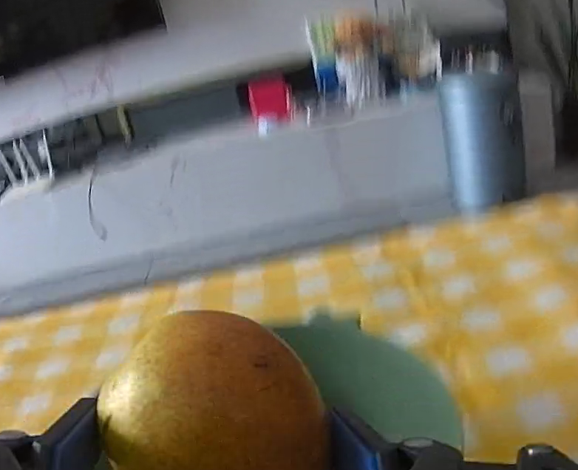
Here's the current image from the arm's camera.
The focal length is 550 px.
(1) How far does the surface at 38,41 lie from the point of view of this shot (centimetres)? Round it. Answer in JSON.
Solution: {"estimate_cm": 164}
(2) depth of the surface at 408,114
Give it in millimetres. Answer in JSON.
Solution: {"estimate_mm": 1647}
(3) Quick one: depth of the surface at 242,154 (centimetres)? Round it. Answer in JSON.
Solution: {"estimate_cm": 166}
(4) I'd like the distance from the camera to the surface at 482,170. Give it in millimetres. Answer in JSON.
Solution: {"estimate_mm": 1490}
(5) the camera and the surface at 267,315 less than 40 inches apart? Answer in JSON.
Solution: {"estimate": true}
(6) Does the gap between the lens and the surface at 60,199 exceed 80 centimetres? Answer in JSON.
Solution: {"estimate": true}
